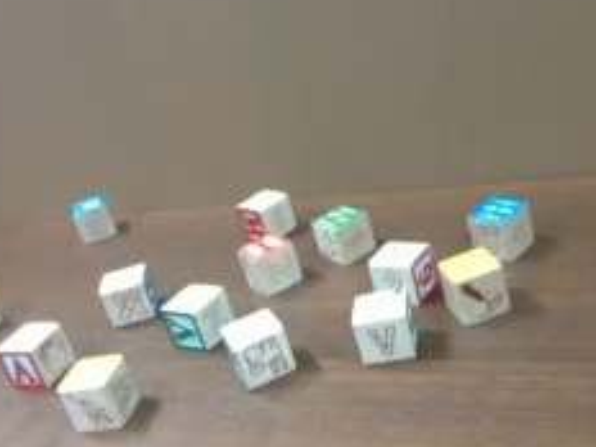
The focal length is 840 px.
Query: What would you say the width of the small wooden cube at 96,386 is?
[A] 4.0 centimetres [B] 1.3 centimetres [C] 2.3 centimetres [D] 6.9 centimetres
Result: A
